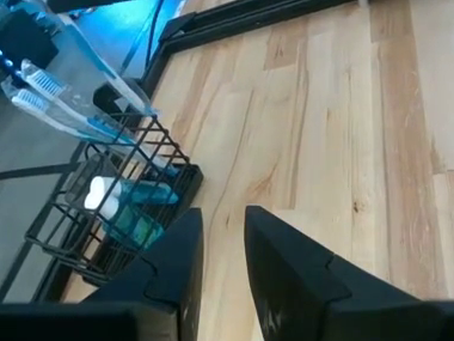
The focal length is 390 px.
Which side of the frame, left or right, holds the white cap at pixel (110, 208)?
Left.
Between saying the white cap at pixel (110, 208) is on the photo's right and saying it is on the photo's left, which is the mistake, the second or the first?
The first.
